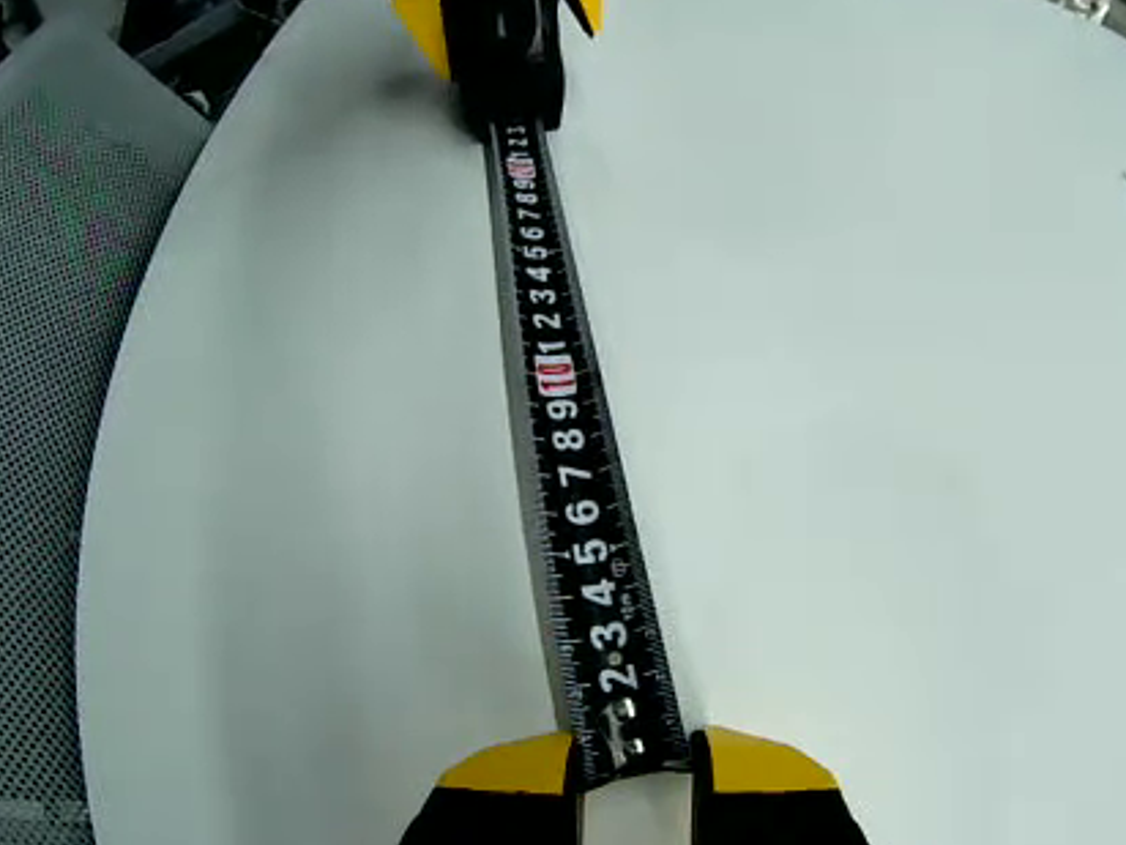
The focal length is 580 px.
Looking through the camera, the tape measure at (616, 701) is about 4.6in away.
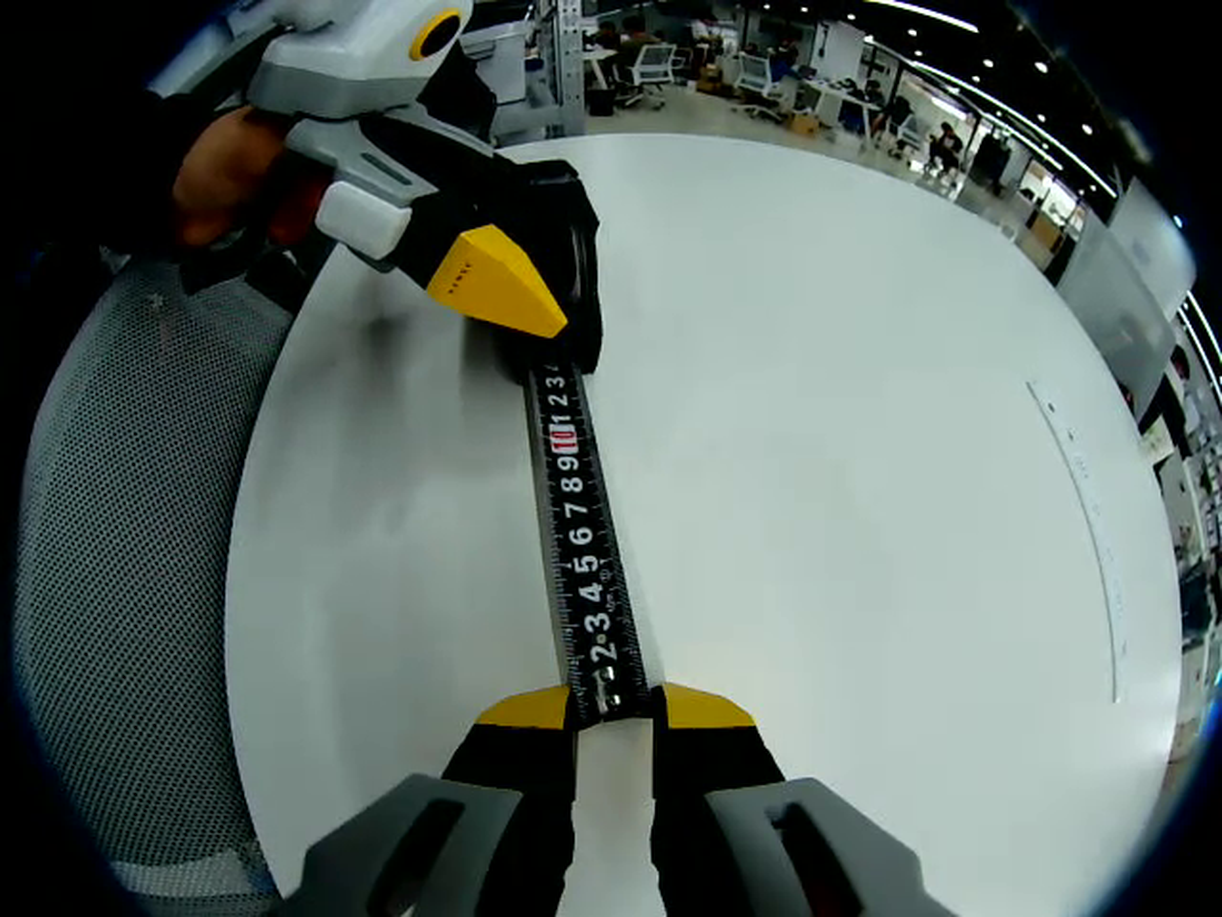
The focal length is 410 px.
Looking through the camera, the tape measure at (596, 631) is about 4.5in away.
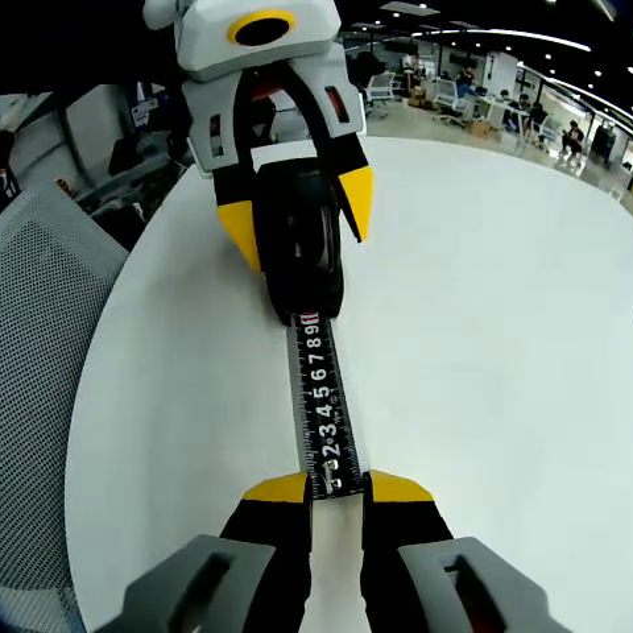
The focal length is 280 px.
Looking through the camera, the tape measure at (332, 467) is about 4.6in away.
